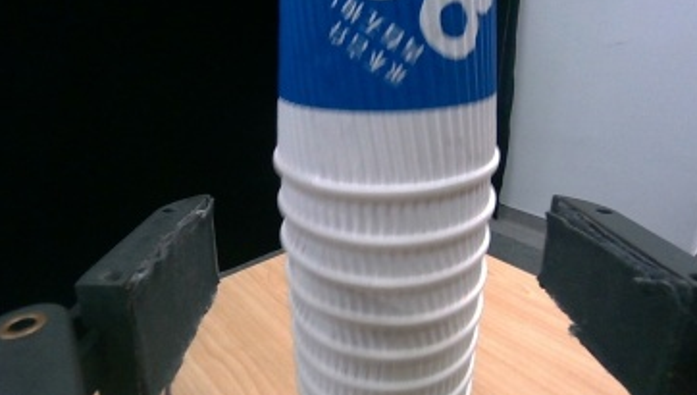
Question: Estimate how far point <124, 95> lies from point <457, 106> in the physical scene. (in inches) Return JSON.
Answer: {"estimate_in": 41.6}

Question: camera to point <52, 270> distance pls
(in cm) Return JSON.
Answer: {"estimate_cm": 100.4}

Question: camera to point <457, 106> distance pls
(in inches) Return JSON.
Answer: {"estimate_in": 4.5}

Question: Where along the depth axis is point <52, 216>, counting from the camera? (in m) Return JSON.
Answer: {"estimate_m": 0.968}

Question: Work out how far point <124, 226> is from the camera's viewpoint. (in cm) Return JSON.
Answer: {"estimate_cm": 108.4}

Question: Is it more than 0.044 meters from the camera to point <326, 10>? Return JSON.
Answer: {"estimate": true}

